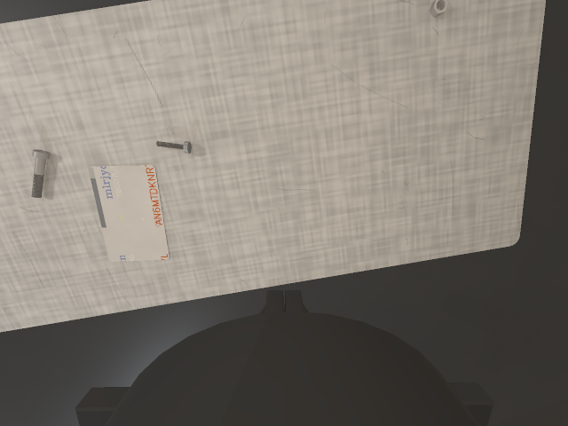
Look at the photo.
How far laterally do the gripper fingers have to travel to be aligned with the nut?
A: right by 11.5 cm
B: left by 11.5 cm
A: right by 11.5 cm
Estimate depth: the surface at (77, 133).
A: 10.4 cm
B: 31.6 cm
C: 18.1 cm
C: 18.1 cm
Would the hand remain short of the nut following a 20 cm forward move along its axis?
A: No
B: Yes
A: No
